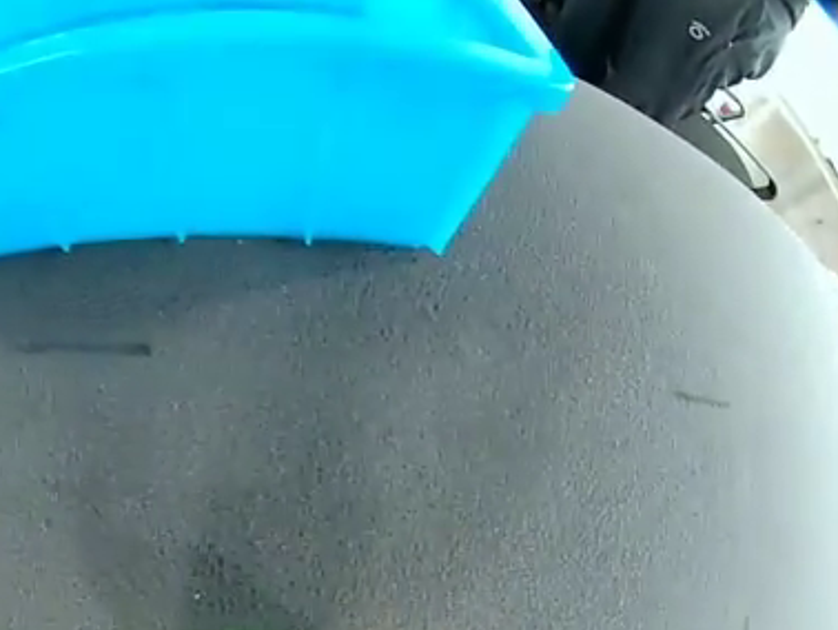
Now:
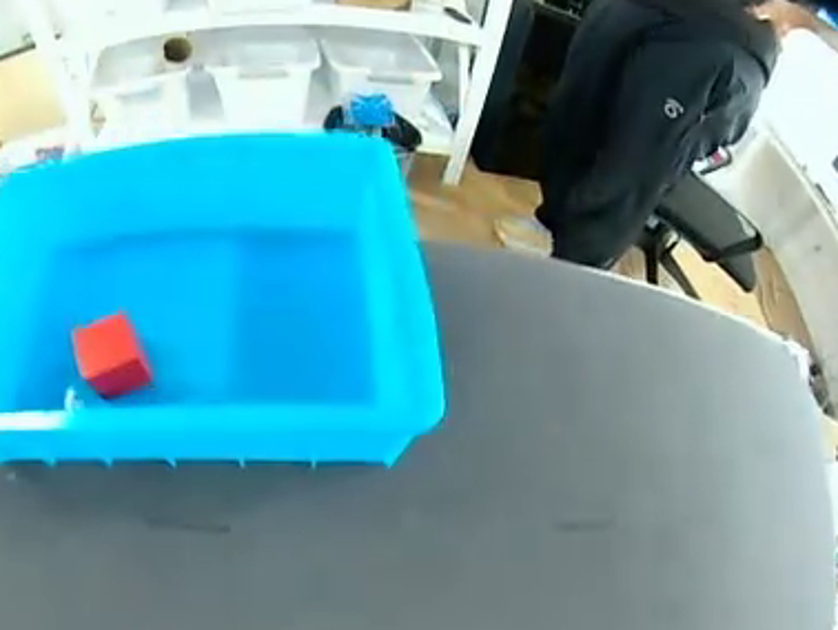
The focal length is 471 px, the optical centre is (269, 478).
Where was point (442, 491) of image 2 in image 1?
[514, 309]
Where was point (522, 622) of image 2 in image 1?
[633, 529]
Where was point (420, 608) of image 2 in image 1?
[494, 497]
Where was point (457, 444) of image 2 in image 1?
[527, 250]
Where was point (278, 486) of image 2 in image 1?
[243, 279]
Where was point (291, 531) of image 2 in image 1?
[266, 350]
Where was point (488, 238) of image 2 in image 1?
hidden
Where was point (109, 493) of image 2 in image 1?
out of view
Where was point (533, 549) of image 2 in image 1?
[640, 417]
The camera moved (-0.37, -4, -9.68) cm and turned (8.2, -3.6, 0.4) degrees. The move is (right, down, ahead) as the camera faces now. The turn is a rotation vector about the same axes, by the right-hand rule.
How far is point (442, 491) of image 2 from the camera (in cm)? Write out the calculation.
Same point in image 1: (514, 309)
Lens distortion: too large to triangulate
Depth by eye ≈ 21.8 cm
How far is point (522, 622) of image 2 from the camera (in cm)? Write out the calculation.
Same point in image 1: (633, 529)
Lens distortion: too large to triangulate
Depth by eye ≈ 20.0 cm
